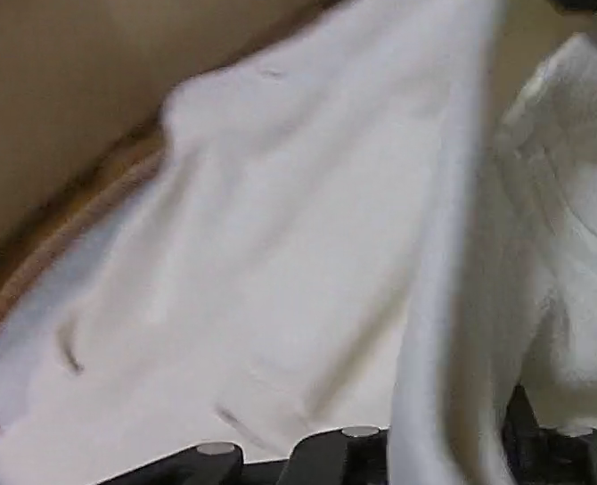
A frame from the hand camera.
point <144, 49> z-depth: 47.8 cm
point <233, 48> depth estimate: 51.4 cm
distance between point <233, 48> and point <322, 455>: 45.8 cm
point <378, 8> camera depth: 39.3 cm
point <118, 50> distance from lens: 46.8 cm
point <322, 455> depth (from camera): 9.8 cm
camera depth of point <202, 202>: 39.9 cm
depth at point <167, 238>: 39.7 cm
